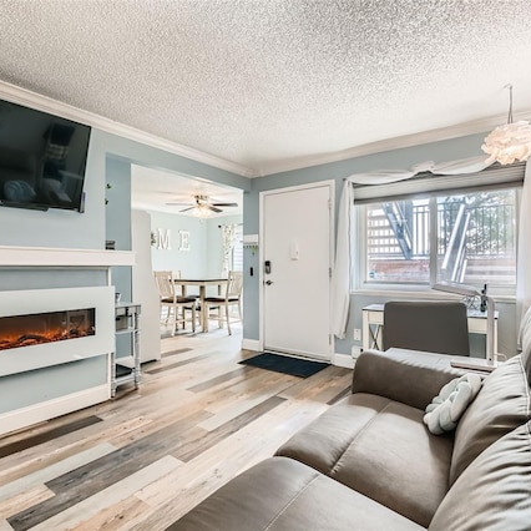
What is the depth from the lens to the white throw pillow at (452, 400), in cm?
136.0
